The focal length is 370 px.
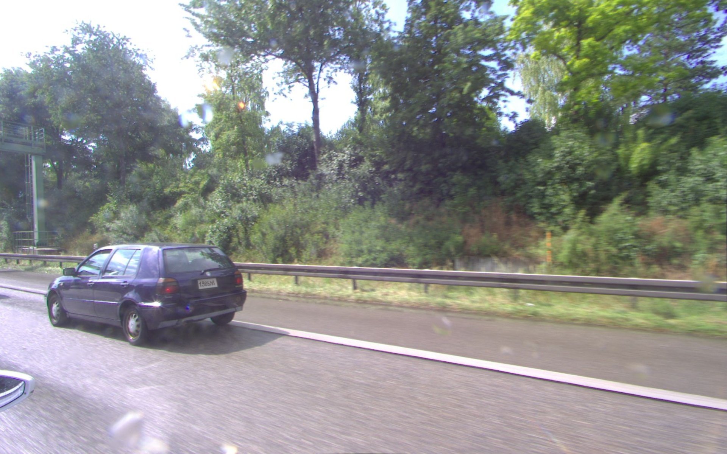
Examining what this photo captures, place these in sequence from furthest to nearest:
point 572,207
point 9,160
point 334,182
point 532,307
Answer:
1. point 9,160
2. point 334,182
3. point 572,207
4. point 532,307

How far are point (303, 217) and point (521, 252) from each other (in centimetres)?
933

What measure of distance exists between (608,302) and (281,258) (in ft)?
35.5

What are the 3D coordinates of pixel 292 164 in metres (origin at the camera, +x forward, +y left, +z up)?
(19.60, 3.78, 3.53)

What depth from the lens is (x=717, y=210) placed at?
29.3ft

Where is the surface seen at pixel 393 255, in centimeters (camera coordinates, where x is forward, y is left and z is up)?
(1200, -97, -65)

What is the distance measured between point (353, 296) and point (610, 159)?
863 centimetres

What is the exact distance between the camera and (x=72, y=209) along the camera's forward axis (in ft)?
100

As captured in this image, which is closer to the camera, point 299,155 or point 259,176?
point 299,155

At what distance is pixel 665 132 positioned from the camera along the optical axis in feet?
39.0

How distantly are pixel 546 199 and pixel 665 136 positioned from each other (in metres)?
4.04

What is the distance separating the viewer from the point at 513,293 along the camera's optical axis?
7.75m

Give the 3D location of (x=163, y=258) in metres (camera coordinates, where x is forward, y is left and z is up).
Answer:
(5.27, 2.84, -0.33)

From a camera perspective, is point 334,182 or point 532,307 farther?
point 334,182

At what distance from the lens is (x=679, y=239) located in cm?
896

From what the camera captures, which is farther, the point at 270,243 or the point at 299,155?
the point at 299,155

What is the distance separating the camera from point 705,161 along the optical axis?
999cm

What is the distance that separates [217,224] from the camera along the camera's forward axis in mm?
17400

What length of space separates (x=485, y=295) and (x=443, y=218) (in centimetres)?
553

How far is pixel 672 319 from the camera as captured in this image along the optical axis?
6.22m

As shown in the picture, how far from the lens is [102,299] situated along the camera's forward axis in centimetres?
556

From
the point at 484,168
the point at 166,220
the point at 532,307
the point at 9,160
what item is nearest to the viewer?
the point at 532,307

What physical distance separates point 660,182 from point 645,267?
10.5ft
